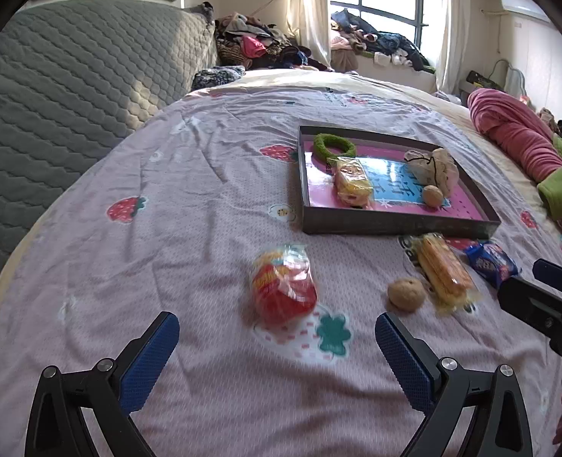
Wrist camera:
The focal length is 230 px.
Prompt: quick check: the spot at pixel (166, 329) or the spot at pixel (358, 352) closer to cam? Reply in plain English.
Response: That's the spot at pixel (166, 329).

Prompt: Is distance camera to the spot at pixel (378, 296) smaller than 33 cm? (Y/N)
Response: Y

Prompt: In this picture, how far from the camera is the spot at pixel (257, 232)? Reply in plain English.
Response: It's 24.9 cm away.

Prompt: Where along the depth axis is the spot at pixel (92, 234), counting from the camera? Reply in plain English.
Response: The depth is 23.1 cm.

